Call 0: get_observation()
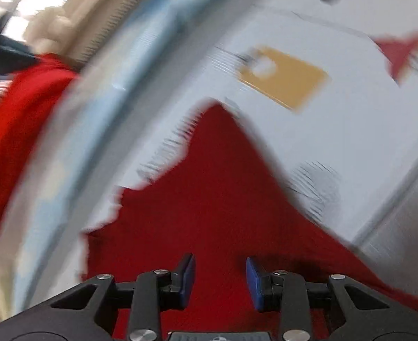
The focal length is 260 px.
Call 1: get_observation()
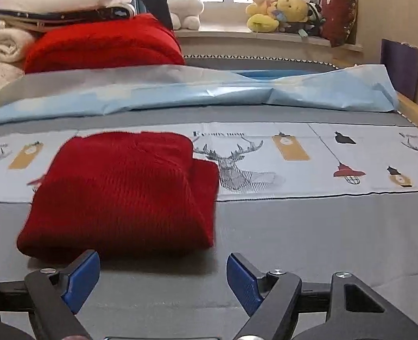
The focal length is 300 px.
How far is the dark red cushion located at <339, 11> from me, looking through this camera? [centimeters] 131.1
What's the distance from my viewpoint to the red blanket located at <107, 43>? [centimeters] 87.7
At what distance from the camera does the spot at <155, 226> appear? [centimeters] 34.0
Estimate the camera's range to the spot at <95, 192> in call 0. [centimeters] 43.3
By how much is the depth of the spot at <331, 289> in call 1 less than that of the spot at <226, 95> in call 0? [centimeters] 22.0
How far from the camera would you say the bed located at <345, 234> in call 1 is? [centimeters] 42.4
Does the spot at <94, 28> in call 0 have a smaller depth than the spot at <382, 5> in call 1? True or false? True.
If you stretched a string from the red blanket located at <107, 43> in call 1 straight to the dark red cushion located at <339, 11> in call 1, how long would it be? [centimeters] 120.2
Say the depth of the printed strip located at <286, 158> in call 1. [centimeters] 61.9
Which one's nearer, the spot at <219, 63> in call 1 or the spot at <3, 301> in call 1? spot at <3, 301> in call 1
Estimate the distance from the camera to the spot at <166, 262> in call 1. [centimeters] 37.5
